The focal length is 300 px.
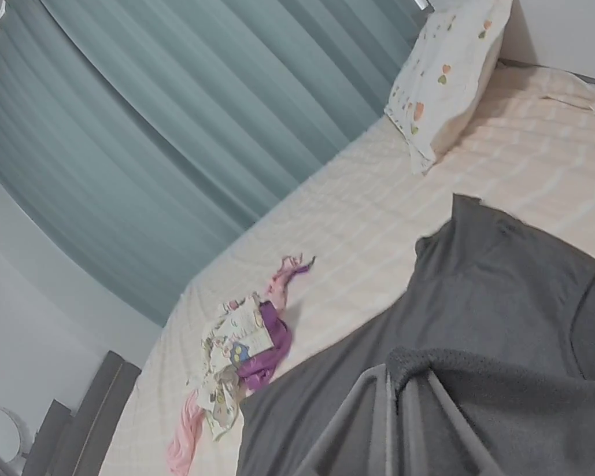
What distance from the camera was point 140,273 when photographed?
96.29 inches

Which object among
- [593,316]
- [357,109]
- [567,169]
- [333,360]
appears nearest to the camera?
[593,316]

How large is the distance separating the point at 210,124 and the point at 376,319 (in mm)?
1618

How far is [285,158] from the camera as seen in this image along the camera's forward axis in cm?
174.9

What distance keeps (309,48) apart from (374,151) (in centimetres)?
84.6

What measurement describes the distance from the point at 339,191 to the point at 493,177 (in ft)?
1.861

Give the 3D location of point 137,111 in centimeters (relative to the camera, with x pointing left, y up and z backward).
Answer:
(101.4, 73.4, -172.8)

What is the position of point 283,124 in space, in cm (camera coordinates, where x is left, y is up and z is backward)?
(9.9, 62.4, -163.5)

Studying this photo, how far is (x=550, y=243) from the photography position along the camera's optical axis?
10.13 inches

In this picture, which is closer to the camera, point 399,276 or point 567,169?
point 567,169

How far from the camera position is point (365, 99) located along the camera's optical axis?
148.9cm

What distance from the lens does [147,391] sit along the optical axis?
46.24 inches

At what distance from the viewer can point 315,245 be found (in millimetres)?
812

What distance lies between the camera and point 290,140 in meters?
1.681

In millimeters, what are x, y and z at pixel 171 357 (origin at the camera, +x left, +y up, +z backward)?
(528, -477, -1201)

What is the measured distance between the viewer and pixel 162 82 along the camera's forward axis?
1607 mm

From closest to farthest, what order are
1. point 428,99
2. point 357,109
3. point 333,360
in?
point 333,360
point 428,99
point 357,109

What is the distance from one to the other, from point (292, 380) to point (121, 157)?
1946 mm

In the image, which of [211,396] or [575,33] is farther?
[211,396]

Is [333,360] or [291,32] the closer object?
[333,360]

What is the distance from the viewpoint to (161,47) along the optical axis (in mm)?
1491

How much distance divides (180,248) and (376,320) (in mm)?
2028

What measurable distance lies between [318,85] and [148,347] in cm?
269.0
